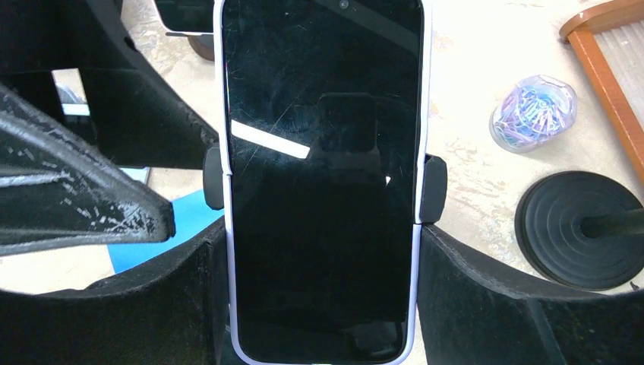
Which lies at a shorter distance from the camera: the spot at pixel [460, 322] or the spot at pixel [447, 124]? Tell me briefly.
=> It's the spot at pixel [460, 322].
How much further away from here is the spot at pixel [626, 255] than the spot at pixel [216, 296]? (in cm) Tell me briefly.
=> Roughly 17.8cm farther from the camera.
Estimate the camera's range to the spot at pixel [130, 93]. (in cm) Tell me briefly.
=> The depth is 16.3cm.
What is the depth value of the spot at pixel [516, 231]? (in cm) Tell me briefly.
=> Maybe 31.8cm.
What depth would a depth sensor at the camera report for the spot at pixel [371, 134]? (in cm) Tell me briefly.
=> Somewhere near 11.8cm.
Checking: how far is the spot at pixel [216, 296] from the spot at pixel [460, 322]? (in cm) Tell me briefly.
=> I get 7.7cm.
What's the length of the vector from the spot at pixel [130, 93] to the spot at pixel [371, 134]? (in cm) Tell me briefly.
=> Around 12.6cm.
